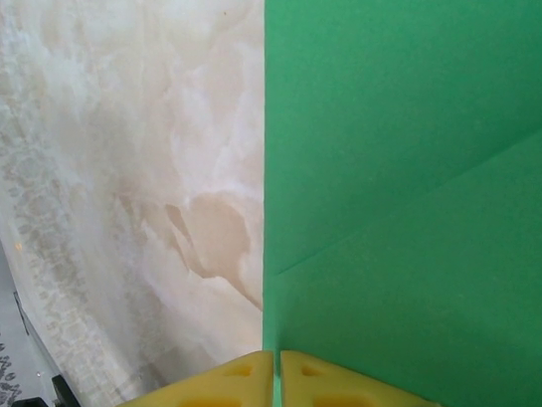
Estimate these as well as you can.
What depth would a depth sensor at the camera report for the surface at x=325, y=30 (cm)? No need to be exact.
6 centimetres
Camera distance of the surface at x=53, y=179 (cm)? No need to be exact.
21 centimetres
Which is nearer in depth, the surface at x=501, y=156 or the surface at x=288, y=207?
The surface at x=501, y=156
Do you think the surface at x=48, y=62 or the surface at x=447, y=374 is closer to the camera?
The surface at x=447, y=374
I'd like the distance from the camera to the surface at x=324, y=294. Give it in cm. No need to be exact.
8 centimetres
